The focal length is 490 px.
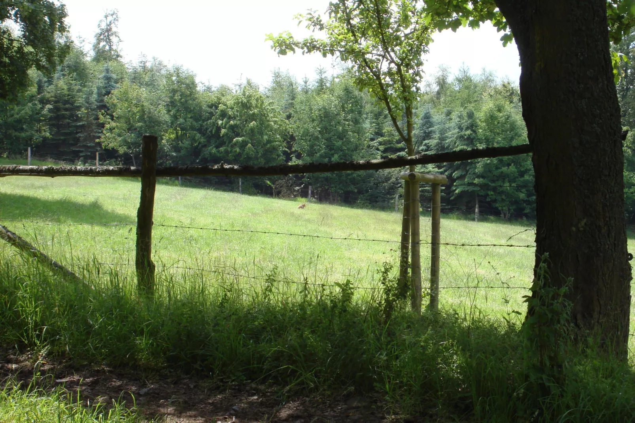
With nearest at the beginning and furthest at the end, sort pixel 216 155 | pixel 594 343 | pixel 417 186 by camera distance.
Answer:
pixel 594 343 → pixel 417 186 → pixel 216 155

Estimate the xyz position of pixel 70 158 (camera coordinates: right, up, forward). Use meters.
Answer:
(-30.09, 6.44, 59.53)

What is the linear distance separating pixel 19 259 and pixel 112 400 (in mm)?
3249

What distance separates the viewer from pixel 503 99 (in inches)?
2068

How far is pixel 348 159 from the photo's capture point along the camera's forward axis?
5316 cm

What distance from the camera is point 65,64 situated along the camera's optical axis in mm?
69750

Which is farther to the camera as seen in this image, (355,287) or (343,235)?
(343,235)

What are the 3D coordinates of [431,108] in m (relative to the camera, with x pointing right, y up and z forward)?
(15.00, 13.49, 64.12)

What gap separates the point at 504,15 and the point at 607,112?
1.13 metres

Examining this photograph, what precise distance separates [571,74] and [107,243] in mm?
11941

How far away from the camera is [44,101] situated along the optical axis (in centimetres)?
6044

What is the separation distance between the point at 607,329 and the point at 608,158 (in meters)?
1.23

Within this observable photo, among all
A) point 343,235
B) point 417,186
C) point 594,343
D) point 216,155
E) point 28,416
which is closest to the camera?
point 28,416

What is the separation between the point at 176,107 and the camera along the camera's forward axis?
215 feet

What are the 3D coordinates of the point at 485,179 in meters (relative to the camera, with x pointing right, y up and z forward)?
(15.35, 2.94, 44.50)

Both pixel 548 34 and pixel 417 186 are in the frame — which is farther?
pixel 417 186

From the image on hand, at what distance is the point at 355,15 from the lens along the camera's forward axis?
7.39 meters

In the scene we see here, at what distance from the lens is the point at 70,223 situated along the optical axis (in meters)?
17.0

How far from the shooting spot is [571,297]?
3.51 metres

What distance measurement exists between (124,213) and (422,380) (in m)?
20.7

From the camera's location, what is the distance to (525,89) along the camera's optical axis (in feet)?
12.2

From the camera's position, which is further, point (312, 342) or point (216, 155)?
point (216, 155)

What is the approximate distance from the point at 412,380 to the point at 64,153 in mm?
66042
